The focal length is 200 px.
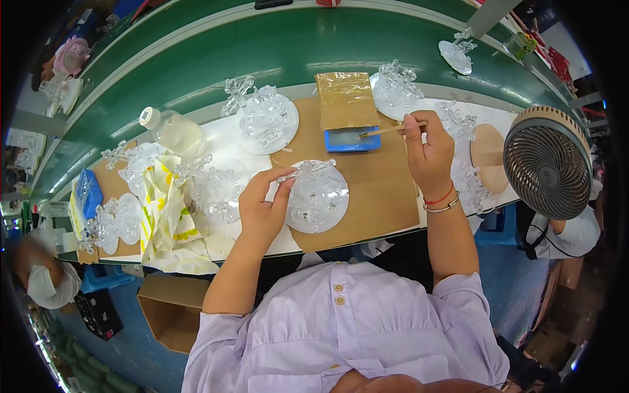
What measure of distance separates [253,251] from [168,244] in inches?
6.52

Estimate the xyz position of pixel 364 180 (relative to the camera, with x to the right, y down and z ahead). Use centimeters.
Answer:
(10.1, -4.7, 37.0)

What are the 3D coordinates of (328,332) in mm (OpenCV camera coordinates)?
(23, 160, 217)

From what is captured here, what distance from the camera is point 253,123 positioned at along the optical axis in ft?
1.18

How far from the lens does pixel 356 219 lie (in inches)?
14.61

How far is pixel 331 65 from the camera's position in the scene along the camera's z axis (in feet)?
1.24

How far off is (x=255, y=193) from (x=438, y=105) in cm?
39.0

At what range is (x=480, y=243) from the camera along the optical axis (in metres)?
1.00

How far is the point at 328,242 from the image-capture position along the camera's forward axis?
373mm

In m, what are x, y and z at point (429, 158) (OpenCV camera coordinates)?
(0.139, -0.055, 0.201)

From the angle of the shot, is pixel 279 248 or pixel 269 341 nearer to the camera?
pixel 269 341

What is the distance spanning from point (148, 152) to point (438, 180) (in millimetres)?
569

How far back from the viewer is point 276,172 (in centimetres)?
25.6

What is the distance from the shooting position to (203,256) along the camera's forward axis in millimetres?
359

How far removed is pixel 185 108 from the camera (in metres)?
0.38

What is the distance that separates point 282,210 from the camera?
0.921 ft

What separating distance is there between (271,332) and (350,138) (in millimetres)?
331

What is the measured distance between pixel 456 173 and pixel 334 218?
278 millimetres

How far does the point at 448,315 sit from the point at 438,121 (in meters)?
0.26
